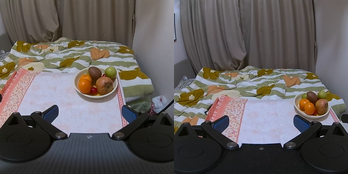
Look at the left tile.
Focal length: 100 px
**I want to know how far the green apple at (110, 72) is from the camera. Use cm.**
43.2 cm or so.

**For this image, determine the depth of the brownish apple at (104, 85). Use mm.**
Around 379 mm.

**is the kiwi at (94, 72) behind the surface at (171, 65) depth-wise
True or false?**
false

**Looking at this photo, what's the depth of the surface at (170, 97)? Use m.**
0.577 m.

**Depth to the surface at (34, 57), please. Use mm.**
1018 mm or so.

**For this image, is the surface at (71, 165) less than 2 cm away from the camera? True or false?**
false

